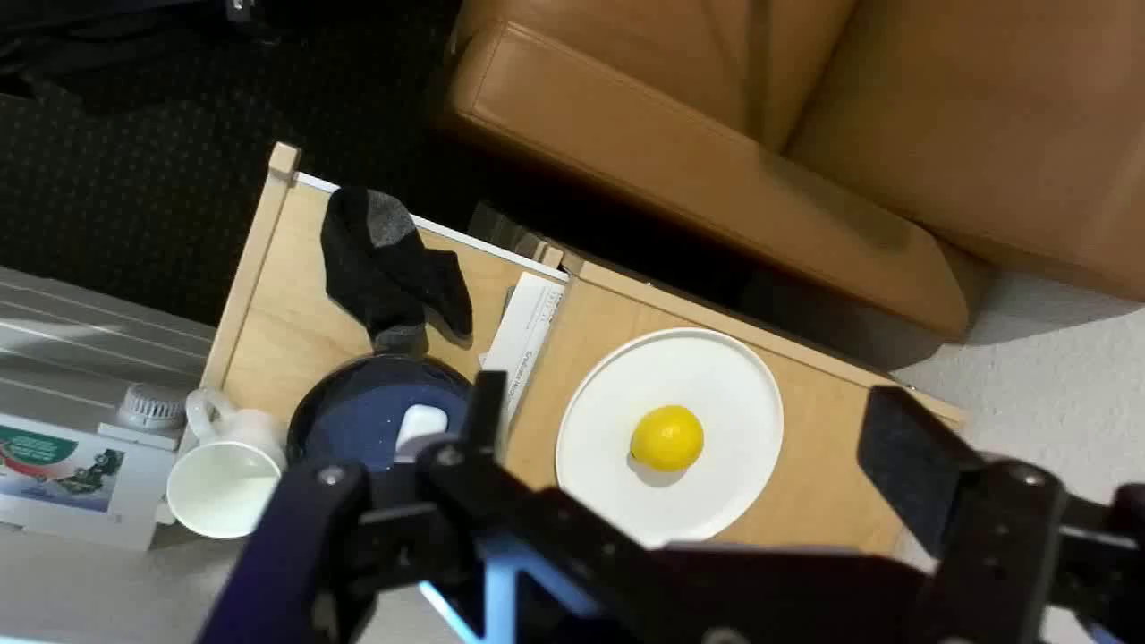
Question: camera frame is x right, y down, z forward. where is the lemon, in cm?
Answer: [9.5, 10.8, 66.2]

